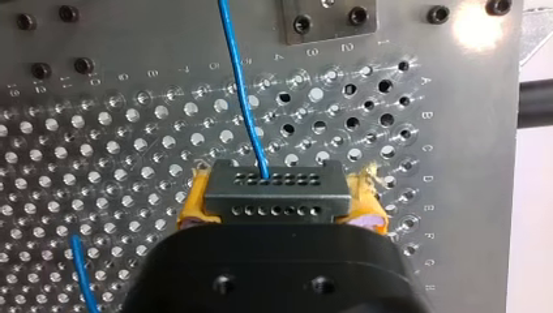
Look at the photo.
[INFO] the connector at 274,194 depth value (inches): 4.3
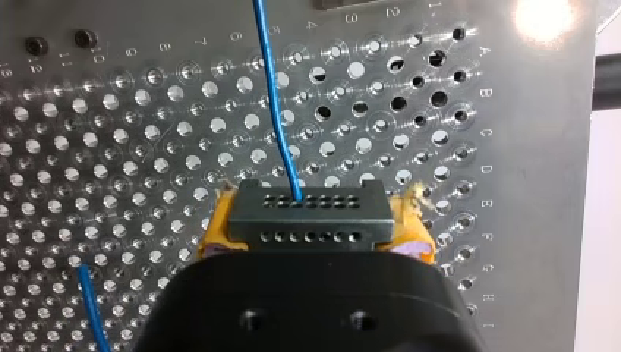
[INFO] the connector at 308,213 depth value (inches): 4.4
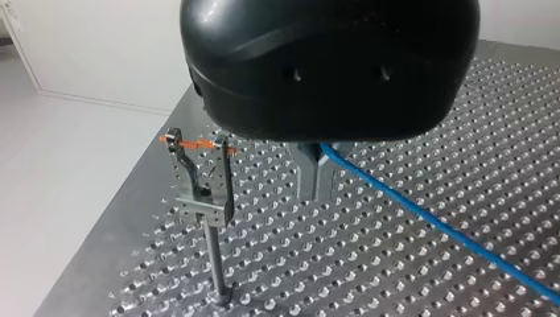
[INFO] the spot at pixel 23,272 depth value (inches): 43.0
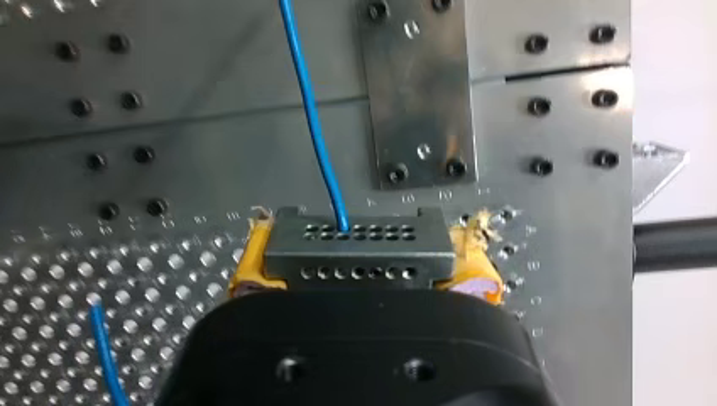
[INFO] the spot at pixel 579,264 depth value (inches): 11.5
